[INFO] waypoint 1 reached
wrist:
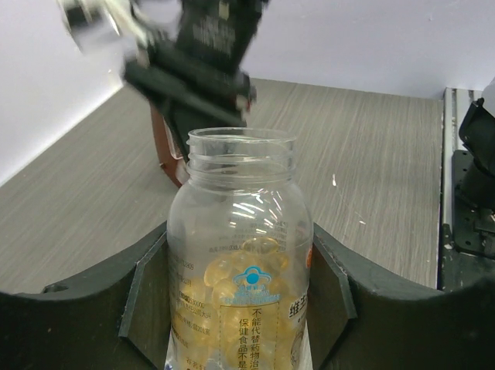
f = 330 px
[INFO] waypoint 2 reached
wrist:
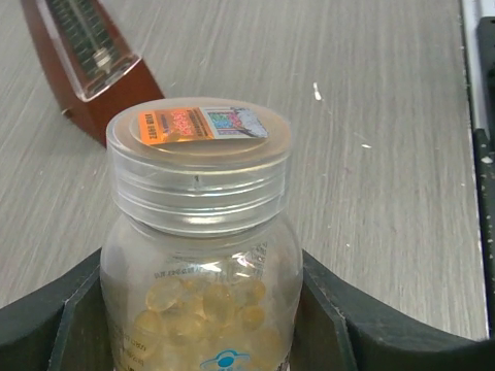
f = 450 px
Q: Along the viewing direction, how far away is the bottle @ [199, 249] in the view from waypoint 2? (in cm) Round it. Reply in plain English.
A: Its depth is about 9cm.
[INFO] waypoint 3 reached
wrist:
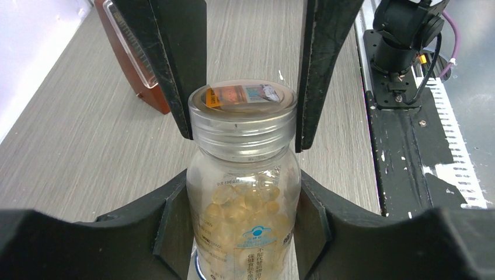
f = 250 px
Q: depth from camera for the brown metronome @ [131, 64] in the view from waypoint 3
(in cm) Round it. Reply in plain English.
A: 41cm from the camera.
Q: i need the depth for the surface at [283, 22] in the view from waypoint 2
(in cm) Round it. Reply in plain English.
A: That's 57cm.
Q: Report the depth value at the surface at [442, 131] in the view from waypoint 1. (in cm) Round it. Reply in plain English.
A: Estimated at 59cm.
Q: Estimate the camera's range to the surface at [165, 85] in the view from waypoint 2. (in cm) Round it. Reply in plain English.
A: The surface at [165, 85] in the view from waypoint 2 sits about 53cm away.
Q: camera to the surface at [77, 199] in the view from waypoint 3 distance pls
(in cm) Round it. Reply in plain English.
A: Looks like 42cm.
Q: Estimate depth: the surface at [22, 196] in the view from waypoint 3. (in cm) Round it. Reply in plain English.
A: It's about 43cm away.
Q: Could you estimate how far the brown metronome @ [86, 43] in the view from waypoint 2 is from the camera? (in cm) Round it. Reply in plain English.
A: I'd estimate 42cm.
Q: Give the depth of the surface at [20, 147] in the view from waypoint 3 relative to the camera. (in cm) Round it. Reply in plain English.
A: Somewhere near 49cm.
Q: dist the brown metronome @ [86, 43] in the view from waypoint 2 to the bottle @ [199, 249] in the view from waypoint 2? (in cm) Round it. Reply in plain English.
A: Close to 39cm.
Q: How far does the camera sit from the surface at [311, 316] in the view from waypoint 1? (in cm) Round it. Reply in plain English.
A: Roughly 11cm.
